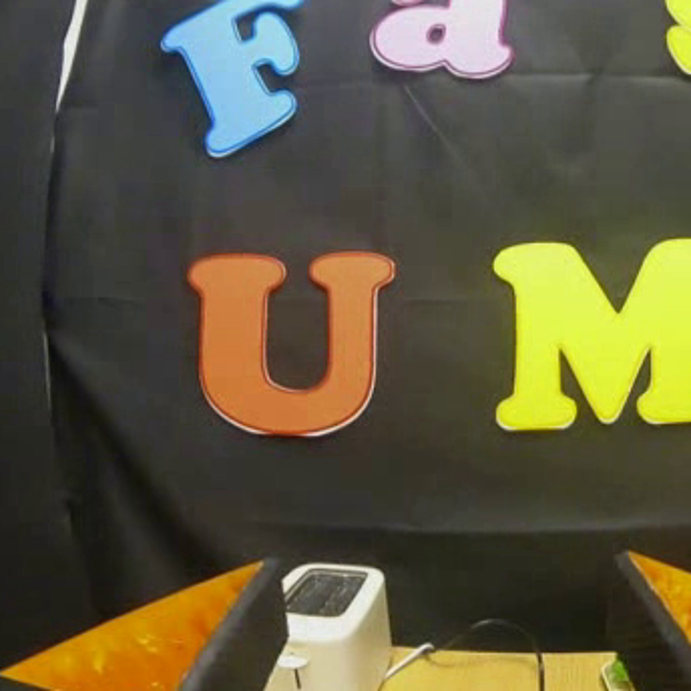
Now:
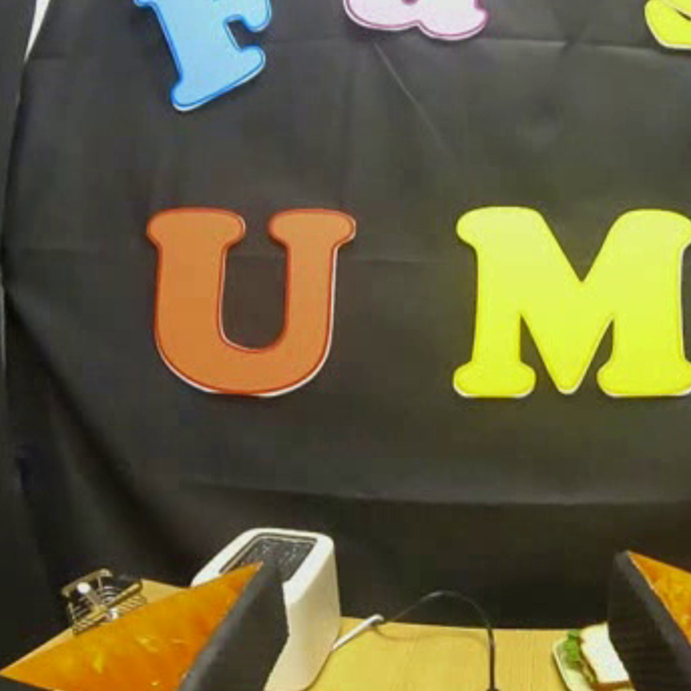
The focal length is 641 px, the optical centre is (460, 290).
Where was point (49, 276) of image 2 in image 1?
[92, 321]
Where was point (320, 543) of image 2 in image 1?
[371, 576]
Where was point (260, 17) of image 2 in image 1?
[288, 60]
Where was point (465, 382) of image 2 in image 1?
[507, 416]
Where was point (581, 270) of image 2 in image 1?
[617, 301]
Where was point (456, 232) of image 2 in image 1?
[494, 269]
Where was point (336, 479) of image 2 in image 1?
[385, 513]
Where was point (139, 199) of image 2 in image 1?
[179, 247]
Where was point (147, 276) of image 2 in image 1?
[190, 321]
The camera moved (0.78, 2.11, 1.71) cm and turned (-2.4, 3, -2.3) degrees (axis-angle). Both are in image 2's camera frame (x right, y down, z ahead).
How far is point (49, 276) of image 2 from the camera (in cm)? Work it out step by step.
Same point in image 1: (92, 321)
Lens distortion: too large to triangulate
Depth ≈ 87.0 cm
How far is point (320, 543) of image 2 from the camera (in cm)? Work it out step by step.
Same point in image 1: (371, 576)
Lens distortion: too large to triangulate
Depth ≈ 73.9 cm
